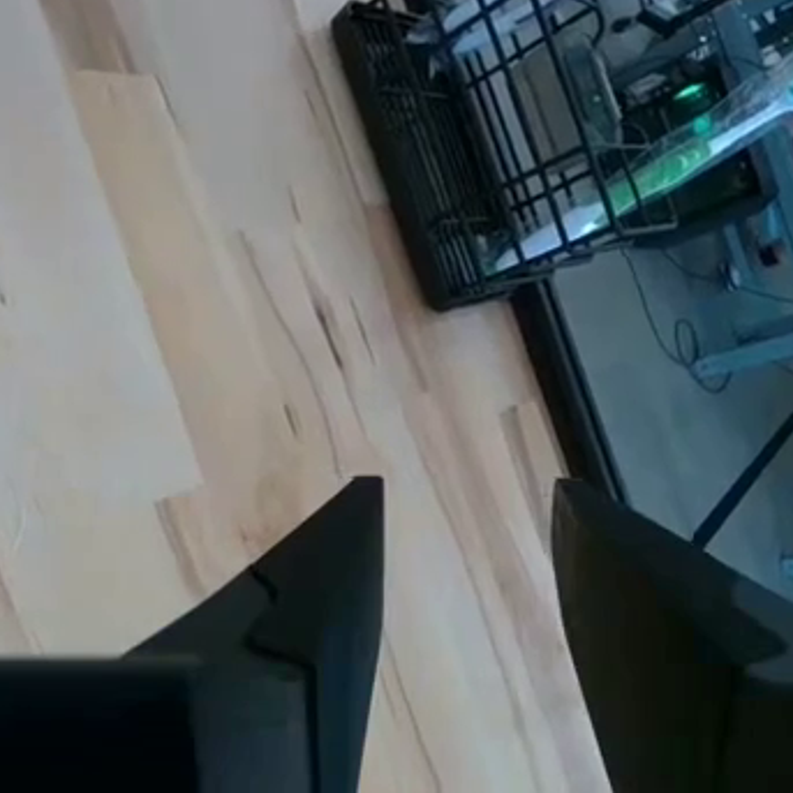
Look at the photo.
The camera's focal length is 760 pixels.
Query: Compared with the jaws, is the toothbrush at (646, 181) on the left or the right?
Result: right
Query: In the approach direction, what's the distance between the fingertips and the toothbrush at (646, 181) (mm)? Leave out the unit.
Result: 259
